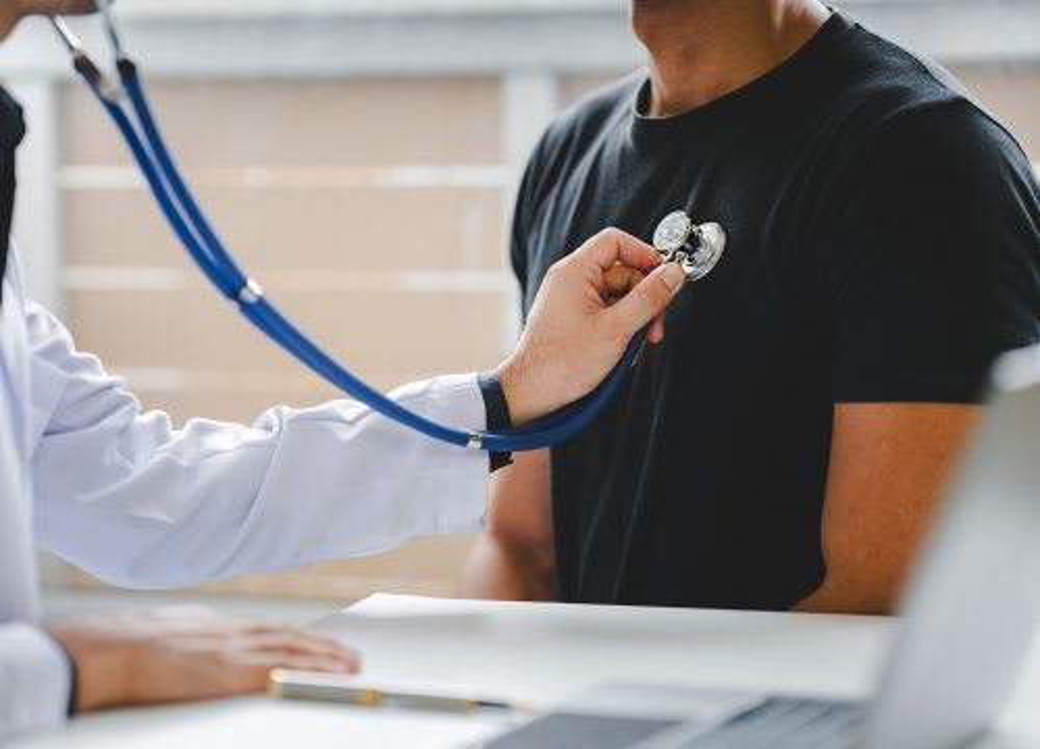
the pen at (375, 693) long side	0.14 meters
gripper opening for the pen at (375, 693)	0.01 meters
